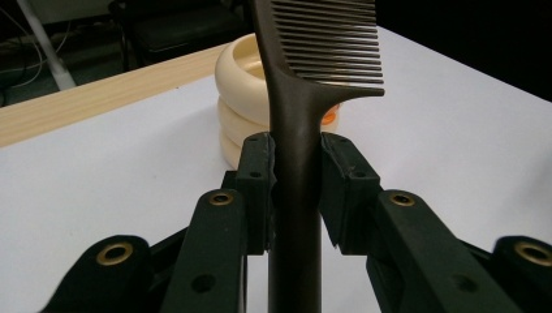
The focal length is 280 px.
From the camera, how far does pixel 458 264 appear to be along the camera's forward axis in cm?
5.2

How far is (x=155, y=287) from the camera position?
6.1cm

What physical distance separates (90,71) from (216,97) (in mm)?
1456

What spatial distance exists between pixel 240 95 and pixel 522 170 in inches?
12.11

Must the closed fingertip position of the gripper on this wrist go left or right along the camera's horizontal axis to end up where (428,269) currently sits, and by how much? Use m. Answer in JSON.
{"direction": "right", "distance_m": 0.018}

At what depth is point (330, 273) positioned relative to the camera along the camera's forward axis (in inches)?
7.93

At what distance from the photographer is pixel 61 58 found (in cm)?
148.3

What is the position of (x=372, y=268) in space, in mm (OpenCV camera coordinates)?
(26, 29, 74)

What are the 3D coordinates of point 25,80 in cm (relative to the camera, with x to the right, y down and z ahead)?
(-118.5, -36.1, 132.5)

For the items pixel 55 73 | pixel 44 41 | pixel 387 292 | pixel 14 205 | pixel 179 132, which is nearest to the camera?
pixel 387 292

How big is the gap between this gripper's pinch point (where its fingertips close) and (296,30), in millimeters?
54

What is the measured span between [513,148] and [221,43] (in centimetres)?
90.7

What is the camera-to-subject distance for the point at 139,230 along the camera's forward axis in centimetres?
20.9

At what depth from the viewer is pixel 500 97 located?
39.3cm

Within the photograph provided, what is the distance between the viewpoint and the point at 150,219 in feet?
0.708

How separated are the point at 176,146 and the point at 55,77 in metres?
1.447

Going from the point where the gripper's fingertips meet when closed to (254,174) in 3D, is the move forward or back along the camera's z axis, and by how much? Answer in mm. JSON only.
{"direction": "back", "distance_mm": 31}

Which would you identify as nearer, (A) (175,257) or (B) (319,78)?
(A) (175,257)

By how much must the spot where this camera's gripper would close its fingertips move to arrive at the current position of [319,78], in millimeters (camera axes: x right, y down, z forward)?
(7, -33, 0)

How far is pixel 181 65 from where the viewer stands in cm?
40.6

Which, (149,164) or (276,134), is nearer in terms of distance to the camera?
(276,134)

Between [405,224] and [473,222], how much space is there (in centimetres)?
23.4

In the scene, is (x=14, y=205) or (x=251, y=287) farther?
(x=14, y=205)

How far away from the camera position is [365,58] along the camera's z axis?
12.3 centimetres

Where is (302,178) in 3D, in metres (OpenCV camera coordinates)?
(0.009, 0.007, 0.100)

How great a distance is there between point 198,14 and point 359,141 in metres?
0.929

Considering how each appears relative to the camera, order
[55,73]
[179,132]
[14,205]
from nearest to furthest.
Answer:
[14,205] → [179,132] → [55,73]
